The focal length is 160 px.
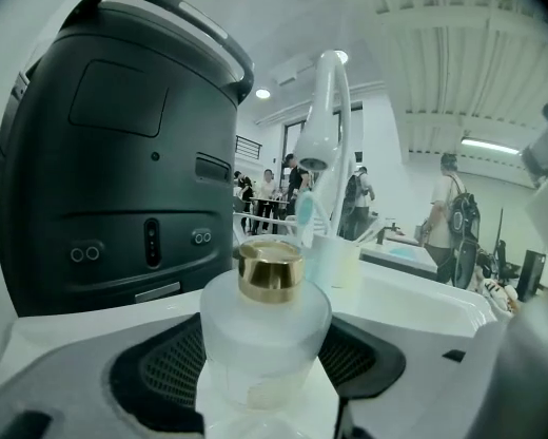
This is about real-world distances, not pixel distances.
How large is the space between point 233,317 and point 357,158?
18.570 feet

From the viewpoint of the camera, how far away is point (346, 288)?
11.78 inches

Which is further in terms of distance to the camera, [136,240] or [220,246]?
[220,246]

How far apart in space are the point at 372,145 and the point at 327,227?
5.169m

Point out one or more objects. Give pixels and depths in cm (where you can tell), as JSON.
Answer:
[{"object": "gold cap", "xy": [271, 266], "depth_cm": 5.8}, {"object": "white sink counter", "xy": [104, 313]}, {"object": "bottle", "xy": [267, 331]}, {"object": "clear cup", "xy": [336, 260]}, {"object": "big black bin", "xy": [116, 158]}, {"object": "white faucet", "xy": [329, 95], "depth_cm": 10.4}]

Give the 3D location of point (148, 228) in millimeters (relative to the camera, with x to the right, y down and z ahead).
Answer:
(-219, 11, 231)

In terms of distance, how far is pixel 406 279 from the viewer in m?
0.346

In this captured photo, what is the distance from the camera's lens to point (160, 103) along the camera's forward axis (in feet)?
0.711

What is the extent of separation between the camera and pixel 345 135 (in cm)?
26.2

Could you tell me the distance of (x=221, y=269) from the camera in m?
0.403

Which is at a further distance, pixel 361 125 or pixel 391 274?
pixel 361 125

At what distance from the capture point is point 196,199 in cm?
31.8

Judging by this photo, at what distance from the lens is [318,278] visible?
0.269 m

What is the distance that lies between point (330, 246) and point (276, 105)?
6.901 metres

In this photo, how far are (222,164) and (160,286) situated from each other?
314mm

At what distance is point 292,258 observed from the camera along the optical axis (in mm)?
63

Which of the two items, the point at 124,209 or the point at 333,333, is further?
the point at 124,209

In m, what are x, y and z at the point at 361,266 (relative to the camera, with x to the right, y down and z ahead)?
(0.261, 0.133, 0.425)
